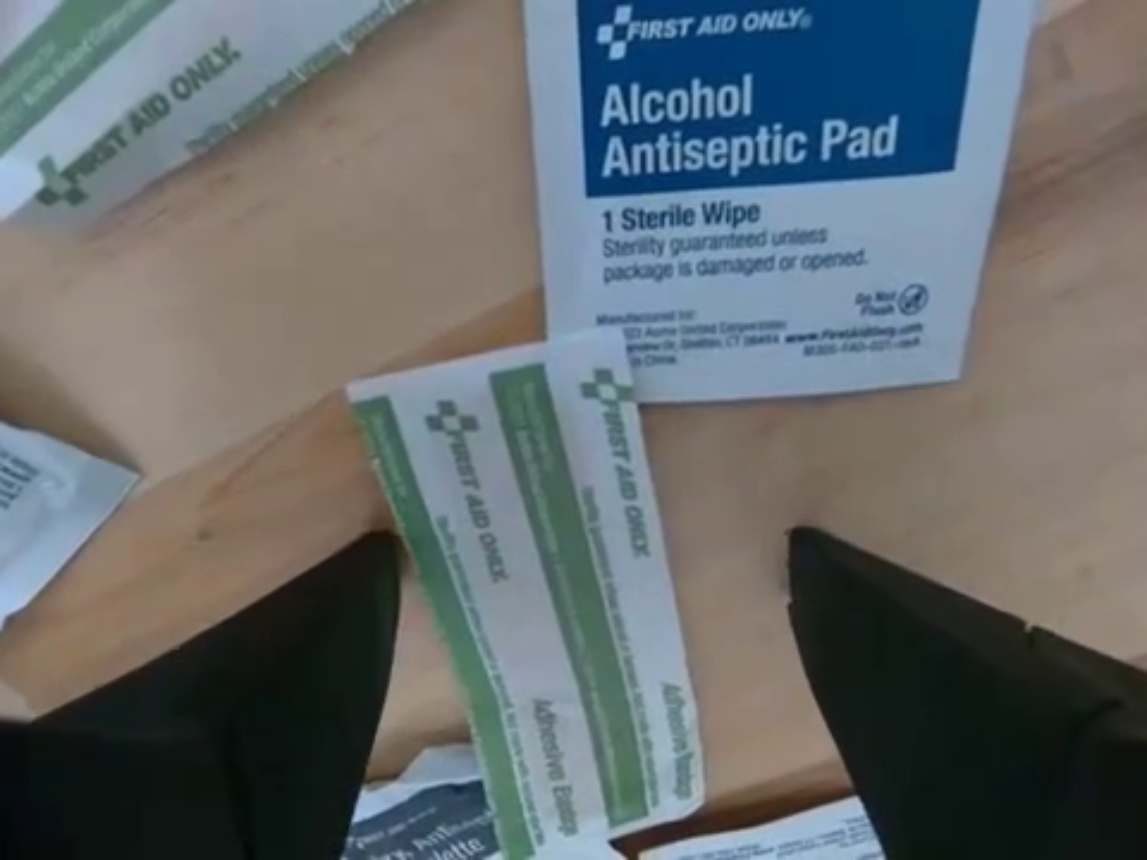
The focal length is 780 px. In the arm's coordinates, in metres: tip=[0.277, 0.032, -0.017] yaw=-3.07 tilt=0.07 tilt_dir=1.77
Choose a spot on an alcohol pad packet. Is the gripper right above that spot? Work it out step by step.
Alcohol pad packet: at (775, 177)
Spot straight below the gripper: (601, 572)
Offset right in the picture ≈ 0.017 m
Offset up in the picture ≈ 0.053 m
Picture right, in the arm's axes = (cos(yaw), sin(yaw)) = (cos(-3.07), sin(-3.07)) = (-0.997, -0.072)
Picture up, in the arm's axes = (-sin(yaw), cos(yaw)) = (0.072, -0.997)
Move = offset right * picture right + offset up * picture up = 0.017 * (-0.997, -0.072) + 0.053 * (0.072, -0.997) = (-0.013, -0.054) m
Goal = tip + move = (0.277, 0.032) + (-0.013, -0.054) = (0.264, -0.022) m
Length of the move = sqrt((-0.013)^2 + (-0.054)^2) = 0.056 m
Lined up (within 0.02 m)? 0.056 >= 0.02, so no
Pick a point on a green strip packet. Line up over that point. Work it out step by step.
Green strip packet: at (548, 562)
Spot straight below the gripper: (601, 572)
Offset right in the picture ≈ -0.007 m
Offset up in the picture ≈ 0.002 m
Picture right, in the arm's axes = (cos(yaw), sin(yaw)) = (cos(-3.07), sin(-3.07)) = (-0.997, -0.072)
Picture up, in the arm's axes = (-sin(yaw), cos(yaw)) = (0.072, -0.997)
Move = offset right * picture right + offset up * picture up = -0.007 * (-0.997, -0.072) + 0.002 * (0.072, -0.997) = (0.007, -0.001) m
Goal = tip + move = (0.277, 0.032) + (0.007, -0.001) = (0.284, 0.031) m
Length of the move = sqrt(0.007^2 + (-0.001)^2) = 0.007 m
Already lined up (within 0.02 m)? 0.007 < 0.02, so yes
